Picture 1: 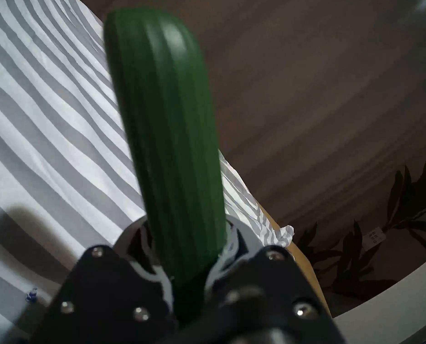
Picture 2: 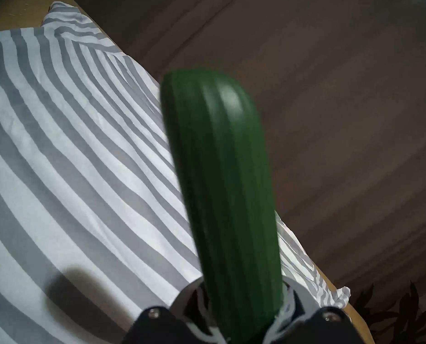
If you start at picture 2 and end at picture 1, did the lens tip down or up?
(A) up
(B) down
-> B
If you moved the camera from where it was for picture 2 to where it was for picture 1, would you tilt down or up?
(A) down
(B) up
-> A
